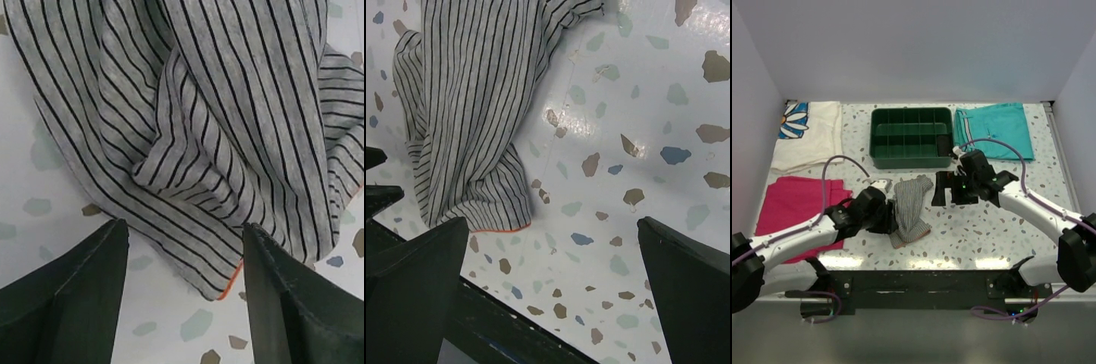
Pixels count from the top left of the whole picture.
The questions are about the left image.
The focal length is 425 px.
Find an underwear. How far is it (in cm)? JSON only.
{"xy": [212, 83], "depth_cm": 15.1}
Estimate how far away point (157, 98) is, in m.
0.167
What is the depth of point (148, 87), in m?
0.166
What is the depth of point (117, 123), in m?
0.165
